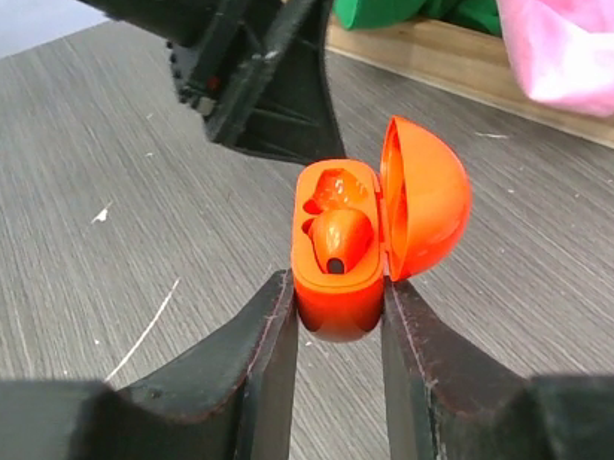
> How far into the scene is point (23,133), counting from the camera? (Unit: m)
Approx. 0.531m
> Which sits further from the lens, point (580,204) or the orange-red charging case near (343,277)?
Point (580,204)
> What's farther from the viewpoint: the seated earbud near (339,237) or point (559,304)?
Point (559,304)
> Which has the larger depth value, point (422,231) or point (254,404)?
Point (422,231)
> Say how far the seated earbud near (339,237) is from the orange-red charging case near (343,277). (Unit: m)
Approx. 0.008m
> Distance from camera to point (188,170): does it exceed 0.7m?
No
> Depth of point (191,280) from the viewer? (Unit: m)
Approx. 0.377m
